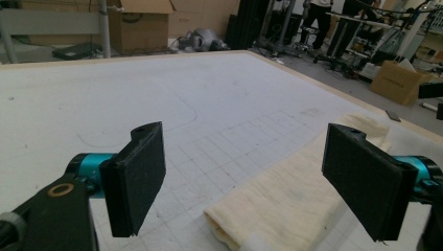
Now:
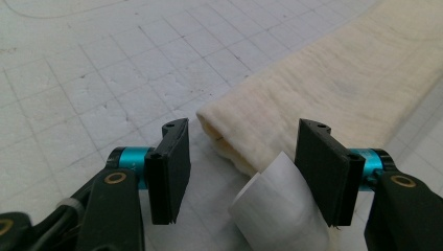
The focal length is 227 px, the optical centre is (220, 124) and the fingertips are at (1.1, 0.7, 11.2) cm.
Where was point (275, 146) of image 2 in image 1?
[252, 229]
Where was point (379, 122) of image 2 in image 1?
[316, 215]
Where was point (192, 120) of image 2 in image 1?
[200, 217]
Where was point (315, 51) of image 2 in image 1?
[275, 170]
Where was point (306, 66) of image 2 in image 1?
[271, 180]
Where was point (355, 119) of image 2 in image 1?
[302, 214]
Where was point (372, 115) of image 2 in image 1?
[312, 211]
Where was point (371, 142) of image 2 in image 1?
[312, 228]
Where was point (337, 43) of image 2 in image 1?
[290, 165]
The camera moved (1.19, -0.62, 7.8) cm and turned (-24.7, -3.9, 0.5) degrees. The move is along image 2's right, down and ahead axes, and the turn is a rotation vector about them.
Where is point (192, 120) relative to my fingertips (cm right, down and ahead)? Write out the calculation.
Same point in image 1: (200, 217)
Lens distortion: small
Corrected for the turn = (200, 217) rotated by (24.7, 3.9, -0.5) degrees = (217, 114)
Parallax in x = 217 - 192 = 25 px
Pixels from centre = 217 - 220 = -3 px
Depth = (focal length · move right - pixels from centre · move ahead) / parallax = (227 · 1.19 - (-3) · 7.8) / 25 = (270.13 - (-23.4)) / 25 = 293.53 / 25 = 11.7 cm
Right of the camera = (x - centre x) · depth / focal length = (192 - 220) · 11.7 / 227 = -1.4 cm
Down from the camera = (y - centre y) · depth / focal length = (120 - 124) · 11.7 / 227 = -0.2 cm
From the fingertips = (right, down, depth) - fingertips = (-1.4, -0.2, 11.7) - (1.1, 0.7, 11.2) = (-2.5, -0.9, 0.5) cm
Would the fingertips close on that exact spot? maybe
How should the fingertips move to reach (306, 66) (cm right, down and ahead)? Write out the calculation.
Same point in image 1: (271, 180)
Lens distortion: small
Corrected for the turn = (271, 180) rotated by (24.7, 3.9, -0.5) degrees = (287, 80)
Parallax in x = 287 - 306 = -19 px
Pixels from centre = 287 - 220 = 67 px
Depth = (focal length · move right - pixels from centre · move ahead) / parallax = (227 · 1.19 - 67 · 7.8) / (-19) = (270.13 - 522.6) / (-19) = -252.47 / (-19) = 13.3 cm
Right of the camera = (x - centre x) · depth / focal length = (306 - 220) · 13.3 / 227 = 5.0 cm
Down from the camera = (y - centre y) · depth / focal length = (66 - 124) · 13.3 / 227 = -3.4 cm
From the fingertips = (right, down, depth) - fingertips = (5.0, -3.4, 13.3) - (1.1, 0.7, 11.2) = (3.9, -4.1, 2.1) cm
Would the fingertips close on that exact spot? no
